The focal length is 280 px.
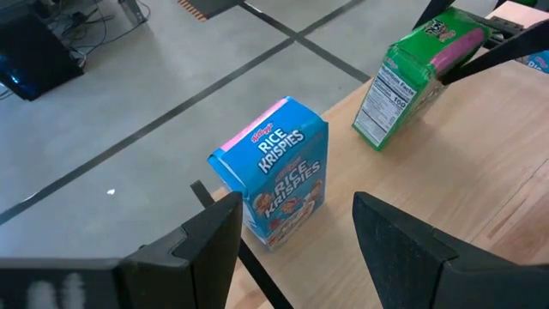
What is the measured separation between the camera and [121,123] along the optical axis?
186.1cm

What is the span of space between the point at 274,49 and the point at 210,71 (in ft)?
1.660

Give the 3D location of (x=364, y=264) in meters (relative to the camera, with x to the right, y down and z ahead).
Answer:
(0.077, 0.094, 0.240)

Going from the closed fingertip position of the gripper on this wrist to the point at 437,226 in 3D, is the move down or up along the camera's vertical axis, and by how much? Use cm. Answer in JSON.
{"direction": "down", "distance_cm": 4.4}

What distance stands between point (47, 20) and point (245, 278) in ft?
9.957

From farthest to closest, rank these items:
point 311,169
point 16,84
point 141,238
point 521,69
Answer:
point 16,84 → point 141,238 → point 521,69 → point 311,169

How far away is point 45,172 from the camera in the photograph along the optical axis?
1702mm

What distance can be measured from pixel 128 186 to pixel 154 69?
102.3 cm

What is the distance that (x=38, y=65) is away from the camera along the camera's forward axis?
6.676 feet

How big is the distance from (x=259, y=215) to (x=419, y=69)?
0.153 meters

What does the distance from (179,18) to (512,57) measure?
2.803 metres

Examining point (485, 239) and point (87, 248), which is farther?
point (87, 248)

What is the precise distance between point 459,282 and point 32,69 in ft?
9.101

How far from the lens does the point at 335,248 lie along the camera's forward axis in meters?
0.251

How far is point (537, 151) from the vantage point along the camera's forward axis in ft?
0.906

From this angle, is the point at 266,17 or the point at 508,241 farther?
the point at 266,17

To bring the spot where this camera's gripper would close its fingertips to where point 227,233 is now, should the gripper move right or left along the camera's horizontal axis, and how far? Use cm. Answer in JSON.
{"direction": "left", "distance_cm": 2.5}

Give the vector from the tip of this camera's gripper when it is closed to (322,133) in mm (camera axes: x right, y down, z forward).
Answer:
(20, -34, 72)

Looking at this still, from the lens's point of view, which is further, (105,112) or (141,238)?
(105,112)

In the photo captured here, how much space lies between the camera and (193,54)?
85.93 inches

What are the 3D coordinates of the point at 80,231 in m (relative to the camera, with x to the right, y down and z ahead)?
(-1.028, 0.390, 1.442)

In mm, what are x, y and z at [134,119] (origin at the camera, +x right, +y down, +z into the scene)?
(-956, -250, 1861)

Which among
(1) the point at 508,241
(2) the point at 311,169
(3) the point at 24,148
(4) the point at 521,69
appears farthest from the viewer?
(3) the point at 24,148

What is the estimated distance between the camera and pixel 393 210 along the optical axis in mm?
87

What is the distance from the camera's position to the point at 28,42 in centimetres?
192.8

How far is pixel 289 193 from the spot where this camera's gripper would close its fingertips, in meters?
0.090

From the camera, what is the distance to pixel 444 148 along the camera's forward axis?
29.2 centimetres
